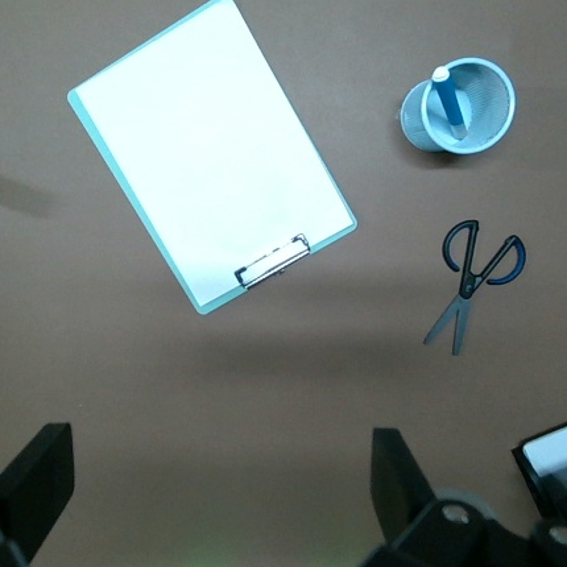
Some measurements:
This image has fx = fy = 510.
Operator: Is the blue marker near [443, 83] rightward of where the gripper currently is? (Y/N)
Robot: Y
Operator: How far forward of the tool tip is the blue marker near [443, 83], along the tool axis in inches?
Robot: 13.3
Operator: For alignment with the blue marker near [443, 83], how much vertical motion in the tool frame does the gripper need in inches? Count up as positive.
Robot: +7.2
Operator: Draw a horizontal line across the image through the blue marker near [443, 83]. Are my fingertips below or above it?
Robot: below
